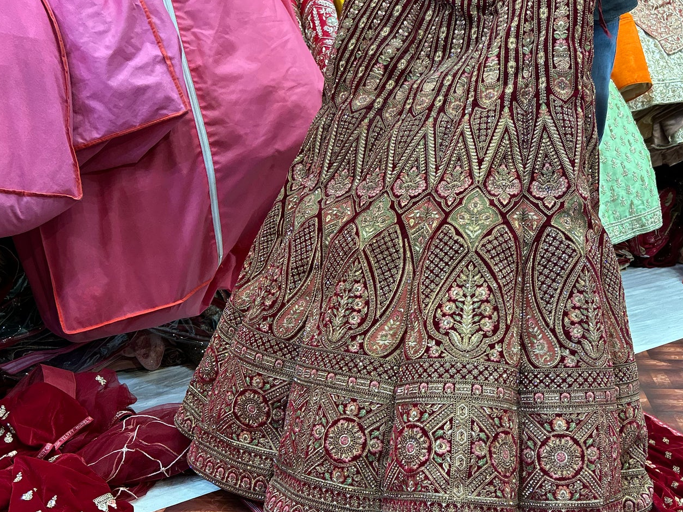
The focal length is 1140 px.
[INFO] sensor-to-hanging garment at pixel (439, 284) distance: 1.89 metres.
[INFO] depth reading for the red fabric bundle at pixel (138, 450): 2.24 metres.
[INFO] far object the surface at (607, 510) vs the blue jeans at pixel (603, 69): The blue jeans at pixel (603, 69).
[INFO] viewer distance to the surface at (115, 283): 2.46 metres.
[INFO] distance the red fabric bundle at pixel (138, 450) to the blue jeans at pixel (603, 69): 1.16 metres.
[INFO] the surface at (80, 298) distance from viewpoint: 2.41 metres.
